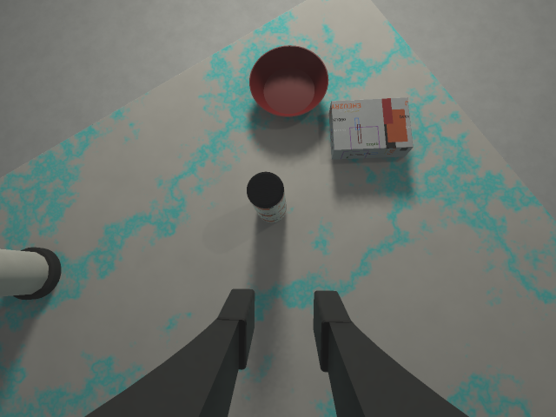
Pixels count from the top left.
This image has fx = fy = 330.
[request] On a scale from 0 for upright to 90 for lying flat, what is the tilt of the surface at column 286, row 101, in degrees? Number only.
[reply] 90
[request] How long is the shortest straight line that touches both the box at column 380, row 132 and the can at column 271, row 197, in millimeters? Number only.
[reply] 114
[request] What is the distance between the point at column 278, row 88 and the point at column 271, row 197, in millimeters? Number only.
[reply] 277
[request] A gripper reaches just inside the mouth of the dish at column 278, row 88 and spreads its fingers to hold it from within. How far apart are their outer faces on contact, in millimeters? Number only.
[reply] 139
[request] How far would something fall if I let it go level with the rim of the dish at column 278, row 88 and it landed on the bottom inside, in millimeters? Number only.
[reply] 34
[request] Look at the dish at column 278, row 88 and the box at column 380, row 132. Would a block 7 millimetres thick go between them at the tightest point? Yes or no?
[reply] Yes.
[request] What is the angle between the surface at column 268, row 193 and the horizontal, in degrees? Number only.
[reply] 0
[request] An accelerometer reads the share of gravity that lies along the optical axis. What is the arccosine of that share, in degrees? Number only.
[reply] 12
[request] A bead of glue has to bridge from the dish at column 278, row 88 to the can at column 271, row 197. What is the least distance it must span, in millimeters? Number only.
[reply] 132
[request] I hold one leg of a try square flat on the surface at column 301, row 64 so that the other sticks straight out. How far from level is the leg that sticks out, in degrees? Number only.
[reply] 33
